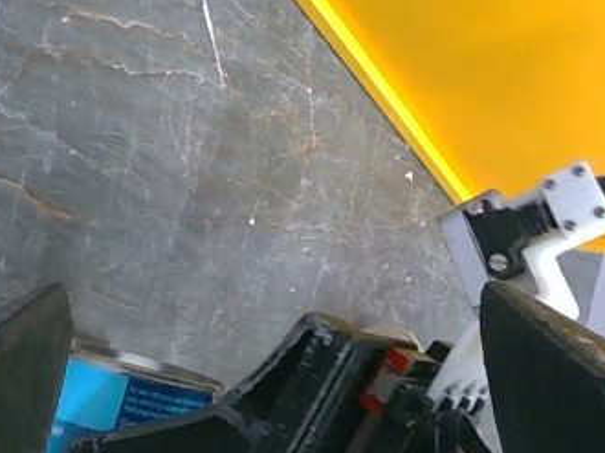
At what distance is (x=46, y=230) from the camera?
31.7 cm

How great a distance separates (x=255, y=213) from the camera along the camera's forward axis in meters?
0.424

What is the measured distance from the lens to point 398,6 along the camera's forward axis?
41.4 cm

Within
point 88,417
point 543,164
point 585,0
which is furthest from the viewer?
point 543,164

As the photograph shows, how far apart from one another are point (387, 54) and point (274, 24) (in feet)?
0.277

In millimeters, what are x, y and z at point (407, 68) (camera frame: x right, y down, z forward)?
(69, -104, 472)

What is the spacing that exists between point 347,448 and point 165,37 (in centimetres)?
22.9

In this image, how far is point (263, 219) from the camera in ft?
1.412

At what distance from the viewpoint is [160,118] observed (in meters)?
0.361

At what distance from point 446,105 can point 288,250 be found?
15.5 cm

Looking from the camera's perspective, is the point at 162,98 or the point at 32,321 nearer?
the point at 32,321

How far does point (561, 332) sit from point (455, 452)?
0.387 feet

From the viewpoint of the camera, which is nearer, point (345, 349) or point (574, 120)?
point (345, 349)

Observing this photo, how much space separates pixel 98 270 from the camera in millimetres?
341

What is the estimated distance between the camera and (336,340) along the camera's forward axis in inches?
7.64

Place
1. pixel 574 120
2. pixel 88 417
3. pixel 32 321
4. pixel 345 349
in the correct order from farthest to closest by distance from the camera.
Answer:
pixel 574 120 → pixel 88 417 → pixel 345 349 → pixel 32 321

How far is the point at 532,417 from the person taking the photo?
0.117m

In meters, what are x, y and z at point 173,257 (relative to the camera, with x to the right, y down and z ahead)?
(-0.068, 0.016, 0.377)

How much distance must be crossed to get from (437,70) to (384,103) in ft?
0.182

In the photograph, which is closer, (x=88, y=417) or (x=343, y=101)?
(x=88, y=417)

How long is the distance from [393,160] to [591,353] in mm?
441

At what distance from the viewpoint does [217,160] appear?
39.5 centimetres

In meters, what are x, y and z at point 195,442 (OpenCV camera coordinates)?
(-0.034, 0.067, 0.224)
